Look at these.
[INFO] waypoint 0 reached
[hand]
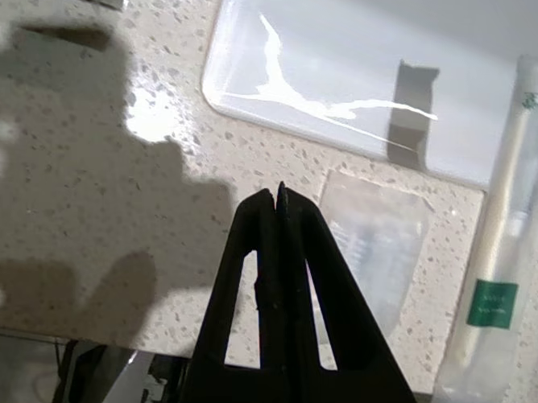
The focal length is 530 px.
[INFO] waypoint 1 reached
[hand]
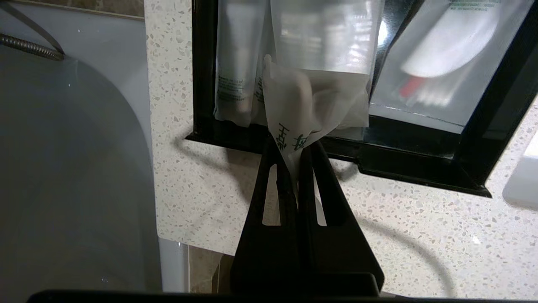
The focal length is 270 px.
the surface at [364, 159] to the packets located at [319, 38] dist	9.0 cm
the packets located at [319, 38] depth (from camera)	18.2 cm
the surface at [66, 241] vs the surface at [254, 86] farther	the surface at [66, 241]
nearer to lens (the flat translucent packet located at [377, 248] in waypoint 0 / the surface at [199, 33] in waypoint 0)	the surface at [199, 33] in waypoint 0
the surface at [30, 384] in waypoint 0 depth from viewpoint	113.9 cm
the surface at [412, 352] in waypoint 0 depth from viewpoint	32.0 cm
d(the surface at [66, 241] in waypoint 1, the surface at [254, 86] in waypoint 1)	129.4 cm
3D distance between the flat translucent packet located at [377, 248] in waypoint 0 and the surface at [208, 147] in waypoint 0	11.0 cm
